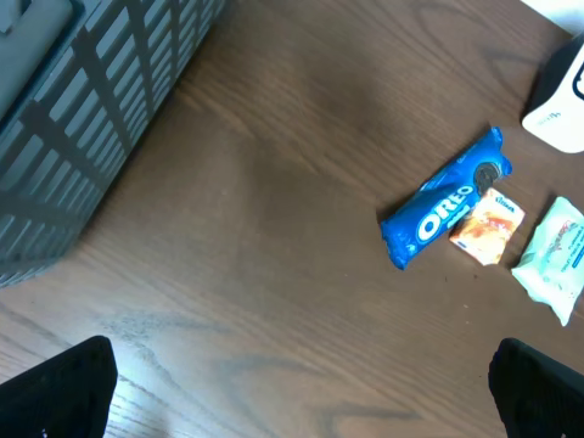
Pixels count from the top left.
camera depth of the spot at (408, 136):
45 centimetres
nearest pick (the spot at (580, 168), the spot at (430, 240)):
the spot at (430, 240)
the spot at (17, 288) to the spot at (139, 157) dist:
16 centimetres
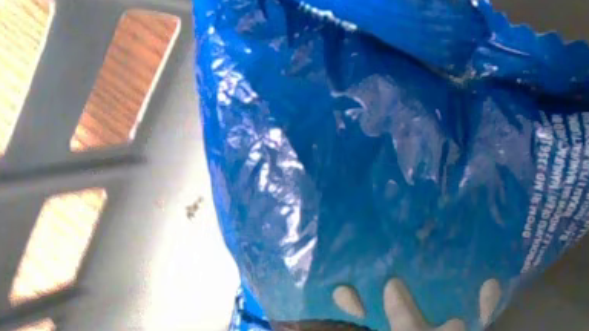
camera depth of the spot at (413, 250):
6 centimetres
nearest pick (the spot at (22, 221), the spot at (75, 305)):
the spot at (22, 221)
the spot at (404, 290) to the spot at (542, 58) dist:
4 centimetres
